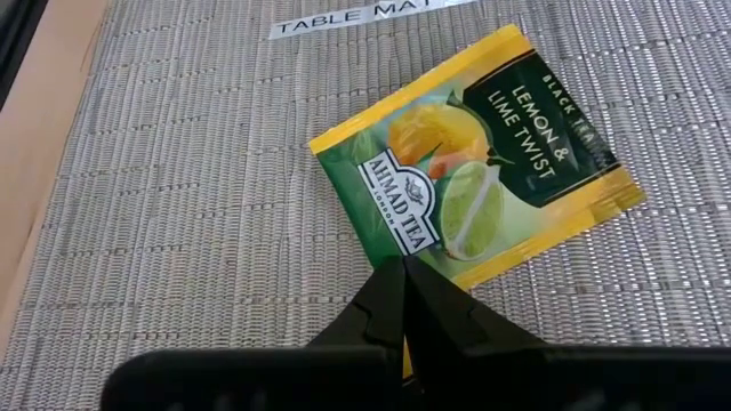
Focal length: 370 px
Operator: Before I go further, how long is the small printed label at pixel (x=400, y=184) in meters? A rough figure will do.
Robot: 0.04 m or so.
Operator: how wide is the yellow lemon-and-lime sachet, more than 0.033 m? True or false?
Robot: true
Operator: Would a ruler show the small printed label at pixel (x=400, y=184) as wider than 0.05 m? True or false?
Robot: false
